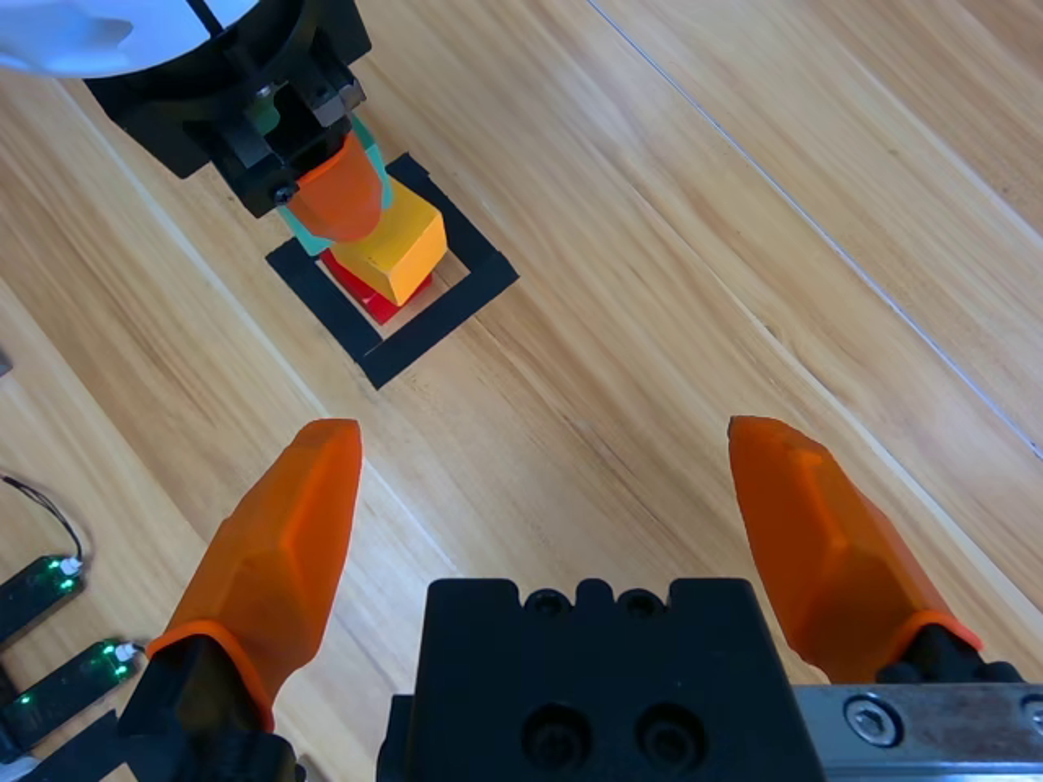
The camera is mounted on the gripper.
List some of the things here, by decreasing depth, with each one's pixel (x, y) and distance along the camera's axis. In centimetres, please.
red block: [382, 310]; 35.6 cm
yellow block: [408, 240]; 28.1 cm

